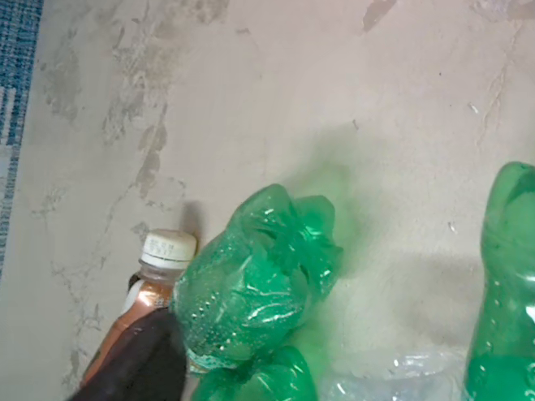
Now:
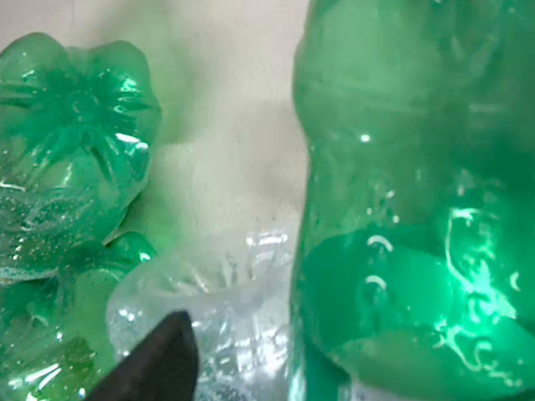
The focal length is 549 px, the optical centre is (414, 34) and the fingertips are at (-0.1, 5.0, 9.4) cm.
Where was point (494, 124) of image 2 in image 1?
out of view
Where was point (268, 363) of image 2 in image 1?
out of view
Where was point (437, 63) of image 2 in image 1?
out of view
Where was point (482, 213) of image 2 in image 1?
out of view
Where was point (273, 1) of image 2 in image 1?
[432, 182]
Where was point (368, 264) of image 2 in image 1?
[533, 355]
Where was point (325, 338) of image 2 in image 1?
out of view
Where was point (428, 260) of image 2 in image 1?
out of view
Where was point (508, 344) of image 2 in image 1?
out of view
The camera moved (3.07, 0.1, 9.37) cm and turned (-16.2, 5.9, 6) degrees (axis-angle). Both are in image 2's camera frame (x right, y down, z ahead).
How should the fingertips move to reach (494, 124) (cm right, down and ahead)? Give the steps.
In image 1: out of view, so can't triangulate
Estimated depth ~ 9.0 cm
Right of the camera = (x - centre x) * depth / focal length = (494 - 414) * 9.0 / 549 = 1.3 cm
Down from the camera = (y - centre y) * depth / focal length = (124 - 34) * 9.0 / 549 = 1.5 cm
Offset = (right, down, depth) - fingertips = (1.3, 1.5, 9.0) - (-0.1, 5.0, 9.4) = (1.4, -3.5, -0.4) cm
Would the fingertips close on that exact spot? no
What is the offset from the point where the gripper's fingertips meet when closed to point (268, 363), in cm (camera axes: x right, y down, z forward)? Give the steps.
In image 1: out of view, so can't triangulate
Estimated depth ~ 13.4 cm
Right of the camera ~ -3.6 cm
Down from the camera ~ 7.5 cm
Offset = (right, down, depth) - fingertips = (-3.6, 7.5, 13.4) - (-0.1, 5.0, 9.4) = (-3.5, 2.5, 4.0) cm
Would the fingertips close on that exact spot? no
